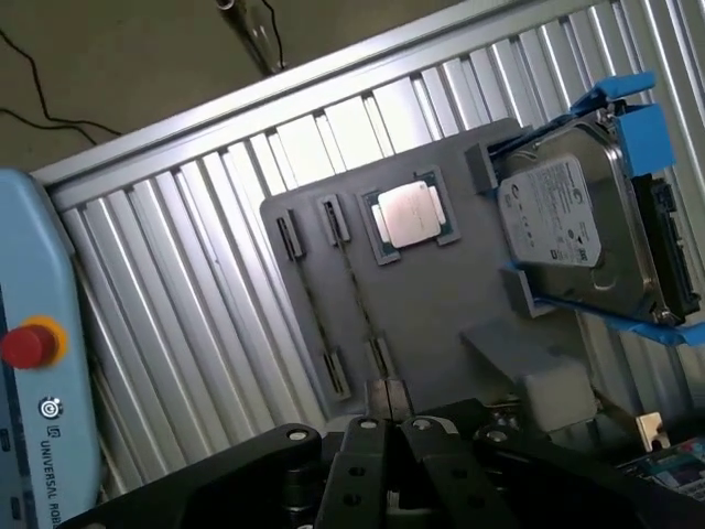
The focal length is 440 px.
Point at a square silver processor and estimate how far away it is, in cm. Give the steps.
Position in the image: (408, 212)
Edge pixels: (377, 225), (440, 204)
Size in the image = sqrt((440 - 377)^2 + (225 - 204)^2) = 66 px
True size ≈ 4.8 cm
Depth = focal length * true size / size in the image = 440 * 4.8 / 66 = 32.0 cm
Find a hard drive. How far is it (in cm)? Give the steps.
Position in the image: (590, 230)
Edge pixels: (558, 126), (624, 316)
Size in the image = sqrt((624 - 558)^2 + (316 - 126)^2) = 201 px
True size ≈ 10.1 cm
Depth = focal length * true size / size in the image = 440 * 10.1 / 201 = 22.1 cm
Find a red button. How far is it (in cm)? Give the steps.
Position in the image: (30, 346)
Edge pixels: (25, 325), (32, 367)
Size in the image = sqrt((32 - 25)^2 + (367 - 325)^2) = 43 px
True size ≈ 2.8 cm
Depth = focal length * true size / size in the image = 440 * 2.8 / 43 = 28.7 cm
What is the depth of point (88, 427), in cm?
31.7
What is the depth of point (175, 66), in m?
1.147
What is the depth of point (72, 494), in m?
0.320
